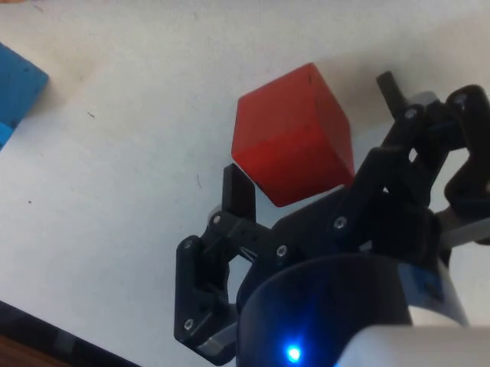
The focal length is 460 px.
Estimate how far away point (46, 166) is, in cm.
32.9
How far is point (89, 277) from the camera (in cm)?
44.0
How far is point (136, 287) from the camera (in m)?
0.45
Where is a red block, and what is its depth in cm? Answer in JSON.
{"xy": [292, 138], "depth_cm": 22.6}
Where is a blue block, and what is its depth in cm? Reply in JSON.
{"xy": [23, 80], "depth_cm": 25.8}
